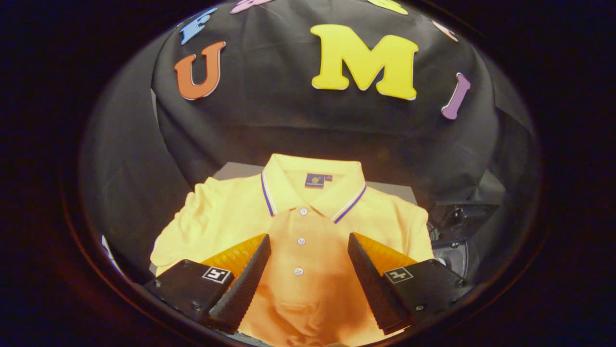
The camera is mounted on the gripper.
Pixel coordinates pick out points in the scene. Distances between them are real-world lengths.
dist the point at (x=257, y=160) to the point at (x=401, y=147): 59.3 centimetres
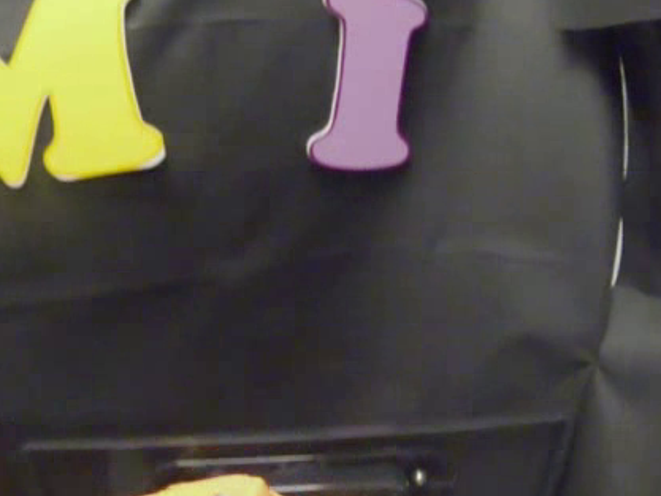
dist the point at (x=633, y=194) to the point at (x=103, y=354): 75.7 centimetres
